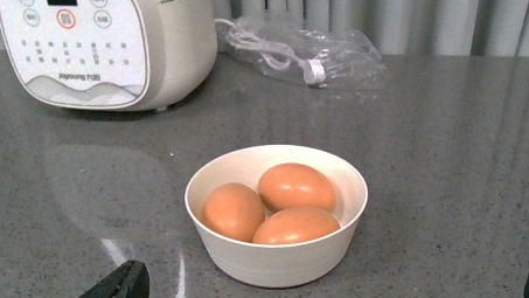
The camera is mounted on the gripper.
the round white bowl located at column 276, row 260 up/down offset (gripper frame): down by 4 inches
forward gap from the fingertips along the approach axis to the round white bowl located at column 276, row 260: 5 inches
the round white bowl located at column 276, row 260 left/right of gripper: left
